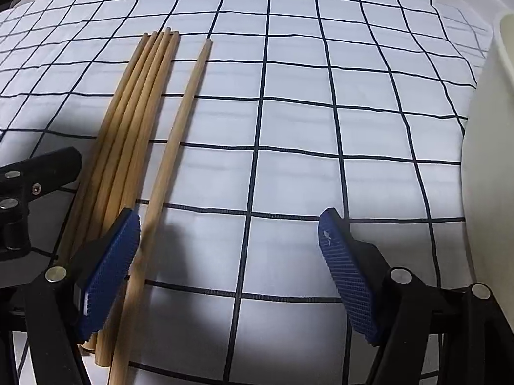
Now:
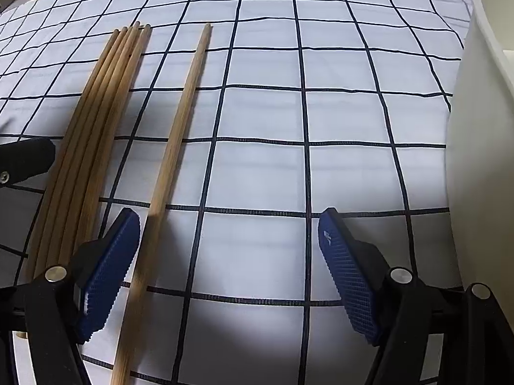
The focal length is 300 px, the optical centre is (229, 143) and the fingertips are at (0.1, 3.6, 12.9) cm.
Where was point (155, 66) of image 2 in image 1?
[188, 73]
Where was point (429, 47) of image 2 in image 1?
[443, 72]
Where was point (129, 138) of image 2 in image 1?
[165, 143]
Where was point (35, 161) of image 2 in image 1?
[66, 170]
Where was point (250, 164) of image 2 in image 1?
[288, 173]
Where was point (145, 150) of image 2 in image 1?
[183, 155]
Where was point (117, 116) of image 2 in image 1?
[151, 120]
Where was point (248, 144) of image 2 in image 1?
[285, 154]
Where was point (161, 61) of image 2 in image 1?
[194, 69]
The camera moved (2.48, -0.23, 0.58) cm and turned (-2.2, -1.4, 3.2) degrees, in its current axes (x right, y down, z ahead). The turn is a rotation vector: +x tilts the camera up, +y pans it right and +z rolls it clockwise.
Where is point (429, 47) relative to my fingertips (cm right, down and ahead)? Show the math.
In image 1: (443, 72)
Lens distortion: too large to triangulate
Depth by eye ≈ 17.9 cm
Right of the camera ≈ 15.0 cm
Down from the camera ≈ -7.2 cm
Offset = (right, down, depth) - fingertips = (15.0, -7.2, 17.9) - (0.1, 3.6, 12.9) = (14.9, -10.8, 5.0) cm
Between the fingers? no
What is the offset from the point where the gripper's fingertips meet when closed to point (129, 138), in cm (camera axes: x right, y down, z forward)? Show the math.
In image 1: (165, 143)
Lens distortion: too large to triangulate
Depth by eye ≈ 16.1 cm
Right of the camera ≈ -5.6 cm
Down from the camera ≈ -0.3 cm
Offset = (right, down, depth) - fingertips = (-5.6, -0.3, 16.1) - (0.1, 3.6, 12.9) = (-5.7, -3.9, 3.2) cm
Between the fingers? no
